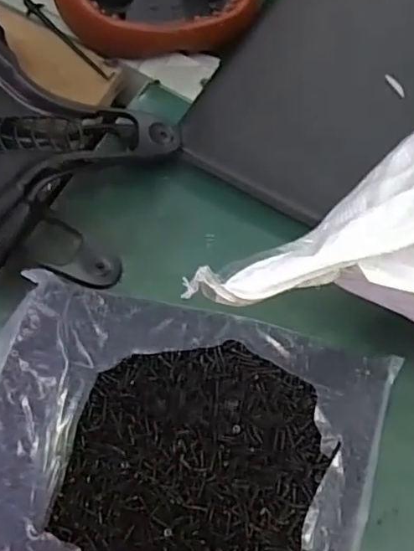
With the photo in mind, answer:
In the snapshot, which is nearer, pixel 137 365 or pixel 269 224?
pixel 137 365

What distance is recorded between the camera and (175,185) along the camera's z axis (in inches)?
19.49

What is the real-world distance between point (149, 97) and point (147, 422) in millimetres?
291

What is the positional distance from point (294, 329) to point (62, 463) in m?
0.192

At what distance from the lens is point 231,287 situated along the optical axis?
273 millimetres

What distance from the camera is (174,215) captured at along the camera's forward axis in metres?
0.485

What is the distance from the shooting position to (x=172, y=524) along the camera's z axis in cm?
37.6

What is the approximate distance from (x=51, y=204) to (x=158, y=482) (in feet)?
0.788

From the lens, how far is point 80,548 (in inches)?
13.93

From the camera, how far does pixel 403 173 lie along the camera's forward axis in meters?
0.296

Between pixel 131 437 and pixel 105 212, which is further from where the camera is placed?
pixel 105 212

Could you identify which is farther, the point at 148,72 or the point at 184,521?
the point at 148,72

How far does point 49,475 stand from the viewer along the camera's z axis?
36.2cm

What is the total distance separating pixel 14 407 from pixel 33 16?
37.9 cm

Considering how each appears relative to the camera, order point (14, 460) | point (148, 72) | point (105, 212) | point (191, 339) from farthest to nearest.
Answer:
point (148, 72), point (105, 212), point (191, 339), point (14, 460)

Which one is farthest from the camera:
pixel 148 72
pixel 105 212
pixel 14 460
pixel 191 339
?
pixel 148 72

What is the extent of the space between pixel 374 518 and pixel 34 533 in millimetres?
231

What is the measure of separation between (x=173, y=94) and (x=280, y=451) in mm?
324

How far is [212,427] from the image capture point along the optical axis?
1.299ft

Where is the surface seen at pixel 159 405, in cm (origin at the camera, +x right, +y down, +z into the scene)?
(-3.3, 9.1, 39.7)

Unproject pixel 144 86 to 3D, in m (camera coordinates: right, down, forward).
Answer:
(-0.058, -0.173, 0.534)

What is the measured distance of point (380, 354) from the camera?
437 mm

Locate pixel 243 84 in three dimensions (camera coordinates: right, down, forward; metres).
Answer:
(0.035, -0.185, 0.573)
